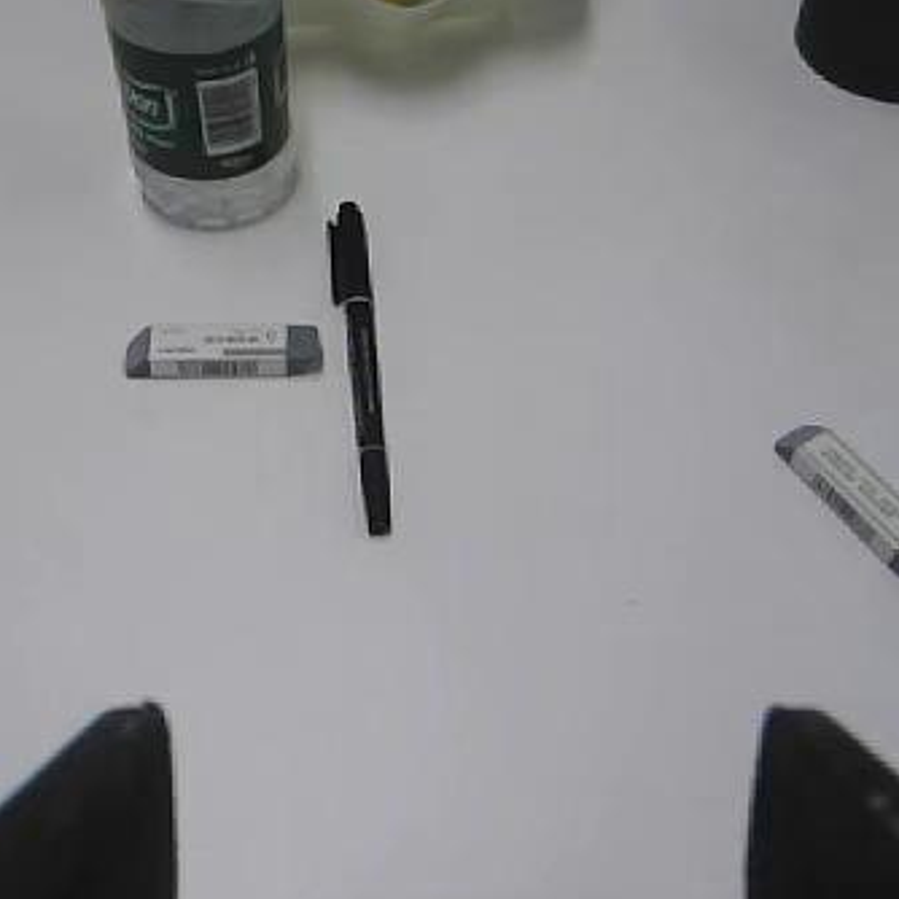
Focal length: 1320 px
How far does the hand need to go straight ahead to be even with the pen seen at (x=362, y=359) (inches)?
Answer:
12.7in
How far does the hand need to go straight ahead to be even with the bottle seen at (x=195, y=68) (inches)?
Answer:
13.5in
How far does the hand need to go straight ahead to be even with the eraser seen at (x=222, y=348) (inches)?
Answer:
12.7in
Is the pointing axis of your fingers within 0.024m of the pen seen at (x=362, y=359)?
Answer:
no
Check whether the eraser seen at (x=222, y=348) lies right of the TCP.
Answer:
no
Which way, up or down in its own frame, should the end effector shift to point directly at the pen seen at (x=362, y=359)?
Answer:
down
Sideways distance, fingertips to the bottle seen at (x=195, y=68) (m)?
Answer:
0.080m to the left
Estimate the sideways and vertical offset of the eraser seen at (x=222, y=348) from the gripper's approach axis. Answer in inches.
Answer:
2.9in to the left / 2.0in down
